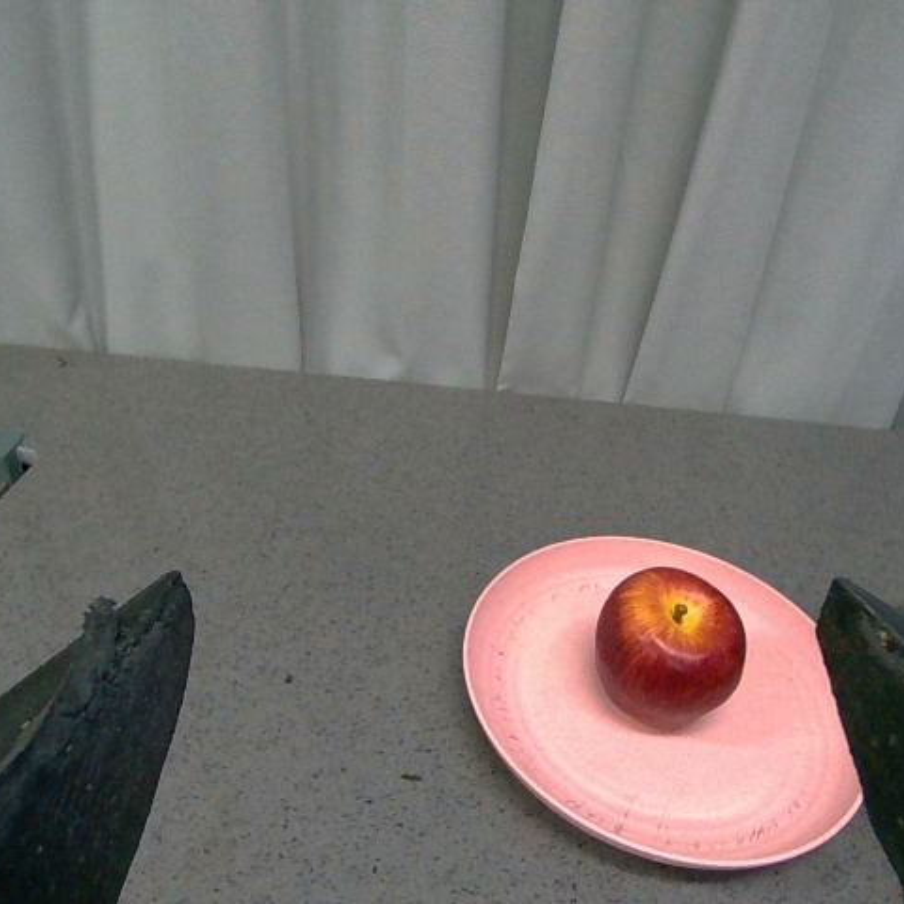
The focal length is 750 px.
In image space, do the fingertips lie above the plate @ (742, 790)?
yep
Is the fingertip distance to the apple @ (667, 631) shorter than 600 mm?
yep
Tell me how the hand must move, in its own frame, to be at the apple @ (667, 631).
112 mm to the right, 201 mm down, 212 mm forward
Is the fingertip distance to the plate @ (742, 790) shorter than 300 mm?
nope
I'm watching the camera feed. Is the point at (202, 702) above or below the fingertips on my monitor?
below
